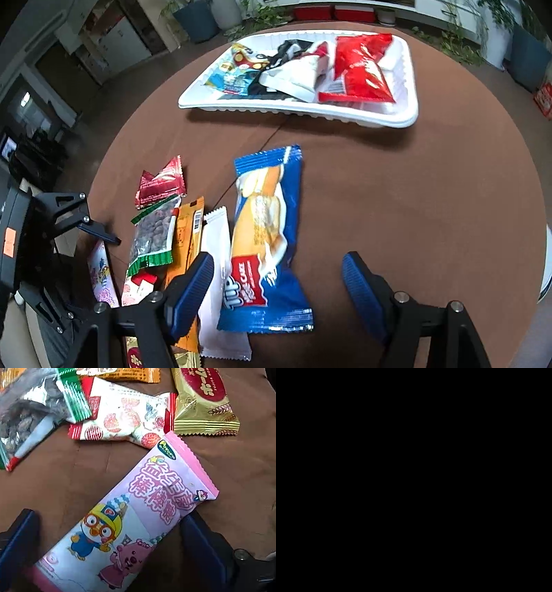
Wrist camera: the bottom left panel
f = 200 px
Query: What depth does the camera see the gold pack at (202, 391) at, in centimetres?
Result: About 14.5 cm.
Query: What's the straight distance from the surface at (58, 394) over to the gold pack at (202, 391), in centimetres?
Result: Around 10.8 cm.
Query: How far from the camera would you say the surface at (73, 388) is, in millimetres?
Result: Around 121 mm.
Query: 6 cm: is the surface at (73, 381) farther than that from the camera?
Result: Yes.
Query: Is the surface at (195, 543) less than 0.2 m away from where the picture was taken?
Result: Yes.
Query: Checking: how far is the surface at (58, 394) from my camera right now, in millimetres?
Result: Estimated at 119 mm.
